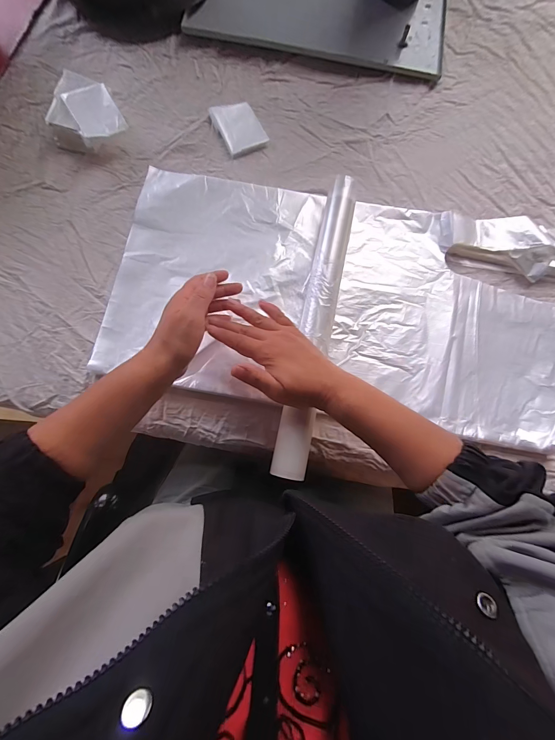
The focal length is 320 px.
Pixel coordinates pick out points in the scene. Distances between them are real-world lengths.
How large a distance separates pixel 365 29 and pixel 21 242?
2.159 feet

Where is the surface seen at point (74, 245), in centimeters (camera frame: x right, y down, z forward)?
(-28.4, -17.3, 44.2)

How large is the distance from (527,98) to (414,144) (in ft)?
0.75

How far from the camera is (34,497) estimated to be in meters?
0.24

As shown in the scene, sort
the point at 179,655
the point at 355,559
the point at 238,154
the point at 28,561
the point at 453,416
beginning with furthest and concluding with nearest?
the point at 238,154, the point at 453,416, the point at 28,561, the point at 355,559, the point at 179,655

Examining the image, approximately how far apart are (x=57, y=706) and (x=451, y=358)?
0.45 metres

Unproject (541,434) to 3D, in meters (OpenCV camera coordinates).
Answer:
(0.317, 0.077, 0.381)

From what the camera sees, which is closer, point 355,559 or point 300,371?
point 355,559

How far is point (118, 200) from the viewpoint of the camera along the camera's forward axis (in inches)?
18.21

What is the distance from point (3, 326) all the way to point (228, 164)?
39.1 centimetres

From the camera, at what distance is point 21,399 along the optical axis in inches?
15.84

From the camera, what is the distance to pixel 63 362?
0.41m

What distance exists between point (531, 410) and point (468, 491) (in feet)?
0.68

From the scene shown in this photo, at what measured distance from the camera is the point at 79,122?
443 millimetres

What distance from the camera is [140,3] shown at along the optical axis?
52.2 centimetres

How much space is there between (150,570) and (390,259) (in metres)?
0.44

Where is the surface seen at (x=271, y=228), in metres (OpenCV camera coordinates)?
(-0.009, -0.200, 0.448)

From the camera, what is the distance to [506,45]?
1.824 ft

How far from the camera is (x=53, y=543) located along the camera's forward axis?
0.886ft

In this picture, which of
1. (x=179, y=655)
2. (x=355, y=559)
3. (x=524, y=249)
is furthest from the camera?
(x=524, y=249)

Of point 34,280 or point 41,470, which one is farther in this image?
point 34,280

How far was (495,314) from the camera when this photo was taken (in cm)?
42.4
